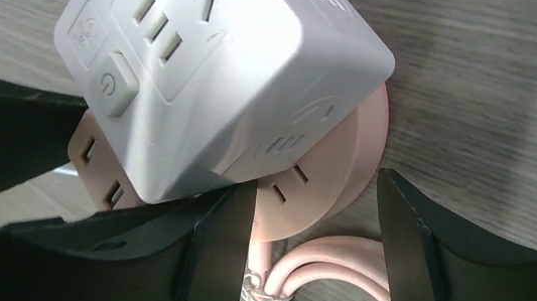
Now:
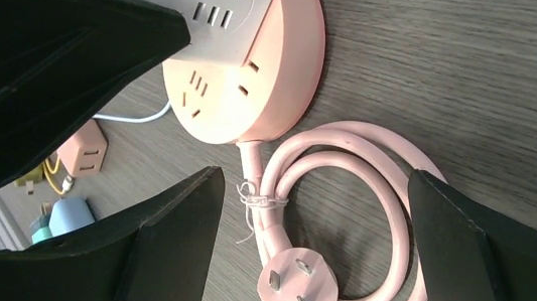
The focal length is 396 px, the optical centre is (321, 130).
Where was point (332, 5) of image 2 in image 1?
hidden
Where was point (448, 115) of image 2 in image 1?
hidden
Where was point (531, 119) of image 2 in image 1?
out of view
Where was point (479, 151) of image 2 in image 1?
hidden
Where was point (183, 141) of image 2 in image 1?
hidden
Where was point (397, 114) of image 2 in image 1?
hidden
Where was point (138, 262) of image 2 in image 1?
on the gripper
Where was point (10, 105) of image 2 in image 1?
moved
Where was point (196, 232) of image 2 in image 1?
on the gripper
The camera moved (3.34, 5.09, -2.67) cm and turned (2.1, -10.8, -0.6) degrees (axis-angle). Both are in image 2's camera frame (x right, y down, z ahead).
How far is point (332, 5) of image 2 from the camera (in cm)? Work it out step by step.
Same point in image 1: hidden, so can't triangulate
Estimated depth ≈ 18.7 cm
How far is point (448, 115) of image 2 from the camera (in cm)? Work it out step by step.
Same point in image 1: hidden, so can't triangulate
Estimated depth ≈ 15.5 cm
